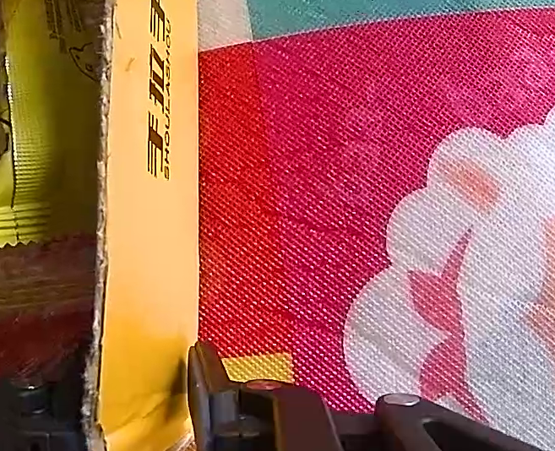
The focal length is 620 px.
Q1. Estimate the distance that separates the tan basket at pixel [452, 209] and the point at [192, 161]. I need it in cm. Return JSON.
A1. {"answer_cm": null}

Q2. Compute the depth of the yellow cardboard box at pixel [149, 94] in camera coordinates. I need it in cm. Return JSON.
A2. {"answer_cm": 12.8}

